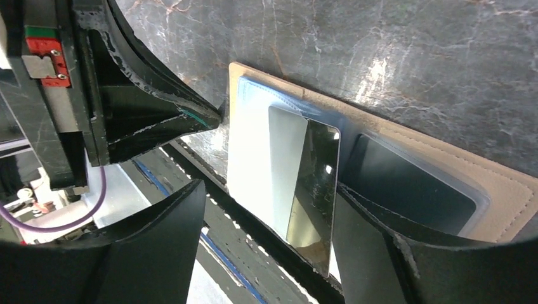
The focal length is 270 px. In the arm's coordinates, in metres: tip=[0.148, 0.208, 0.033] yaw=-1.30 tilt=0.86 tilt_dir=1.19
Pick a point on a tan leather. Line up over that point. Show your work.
Tan leather: at (509, 186)
Where the gripper would land: (279, 176)
Gap right in the picture: about 0.096 m
Gap up in the picture: about 0.024 m, after correcting for the viewing angle (in raw pixels, the point is below the landing spot)
Picture right, in the arm's axes = (cos(yaw), sin(yaw)) = (cos(-1.30), sin(-1.30)) = (0.267, -0.964)
Picture up, in the arm's axes = (-sin(yaw), cos(yaw)) = (0.964, 0.267)
Move = gap right * picture right + gap up * picture up = 0.096 * (0.267, -0.964) + 0.024 * (0.964, 0.267) = (0.049, -0.086) m
New position = tip + move = (0.148, 0.208) + (0.049, -0.086) = (0.197, 0.122) m
Distance to move = sqrt(0.049^2 + (-0.086)^2) = 0.099 m
Lined up before the move (within 0.02 m)? 0.099 >= 0.02, so no
